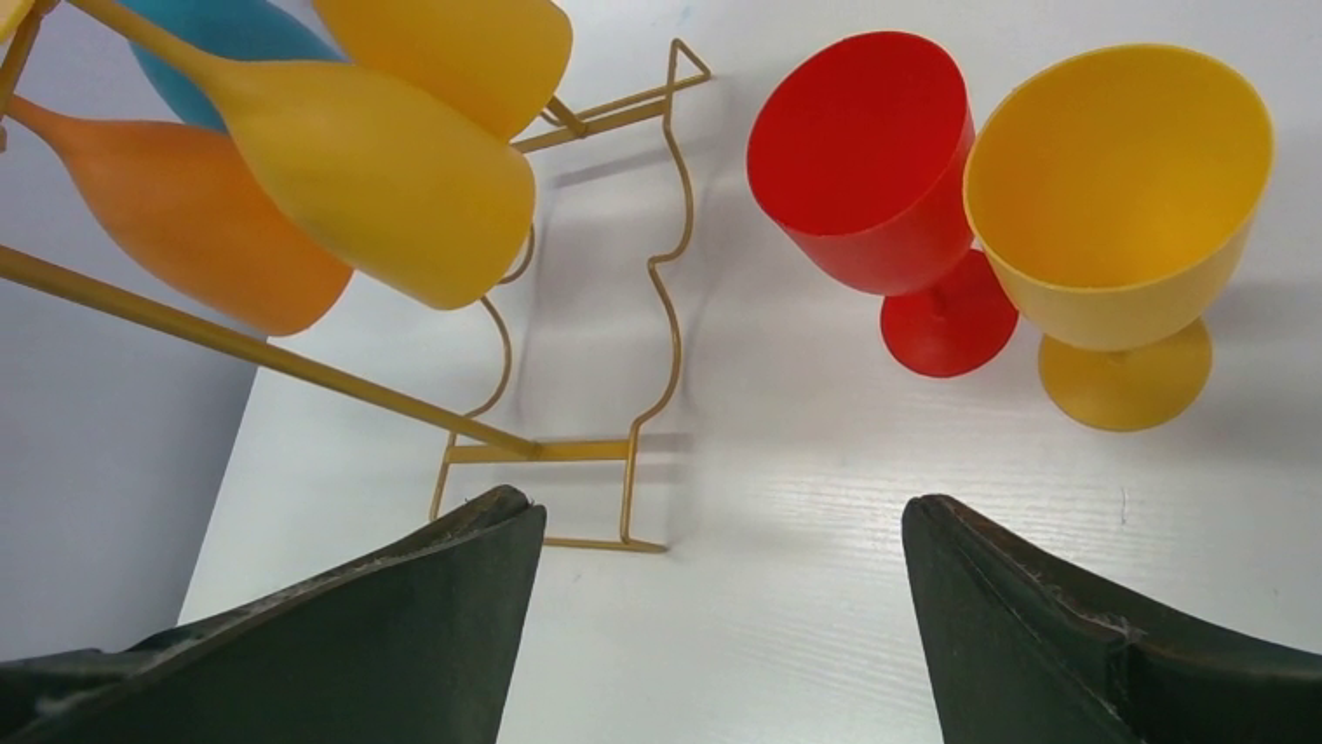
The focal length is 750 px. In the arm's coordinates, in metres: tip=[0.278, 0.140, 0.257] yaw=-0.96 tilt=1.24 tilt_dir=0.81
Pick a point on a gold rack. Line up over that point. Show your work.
Gold rack: pixel (495, 445)
Spot straight below the gripper: (985, 598)
Error right in the picture ≈ -0.251 m
Error up in the picture ≈ 0.088 m
Picture right, in the arm's axes = (cos(yaw), sin(yaw)) = (cos(-0.96), sin(-0.96)) = (0.574, -0.819)
Picture up, in the arm's axes = (-sin(yaw), cos(yaw)) = (0.819, 0.574)
Move = error right × picture right + error up × picture up = -0.251 × (0.574, -0.819) + 0.088 × (0.819, 0.574) = (-0.072, 0.256) m
New position = tip + move = (0.278, 0.140) + (-0.072, 0.256) = (0.206, 0.396) m
Length of the move = √((-0.072)² + 0.256²) = 0.266 m
Lined up before moving (within 0.02 m)? 0.266 ≥ 0.02, so no
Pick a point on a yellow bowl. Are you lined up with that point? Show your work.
Yellow bowl: pixel (1120, 157)
Spot straight below the gripper: (985, 598)
Error right in the picture ≈ 0.084 m
Error up in the picture ≈ 0.138 m
Picture right, in the arm's axes = (cos(yaw), sin(yaw)) = (cos(-0.96), sin(-0.96)) = (0.574, -0.819)
Picture up, in the arm's axes = (-sin(yaw), cos(yaw)) = (0.819, 0.574)
Move = error right × picture right + error up × picture up = 0.084 × (0.574, -0.819) + 0.138 × (0.819, 0.574) = (0.161, 0.010) m
New position = tip + move = (0.278, 0.140) + (0.161, 0.010) = (0.439, 0.150) m
Length of the move = √(0.161² + 0.010²) = 0.161 m
Lined up (within 0.02 m)? 0.161 ≥ 0.02, so no
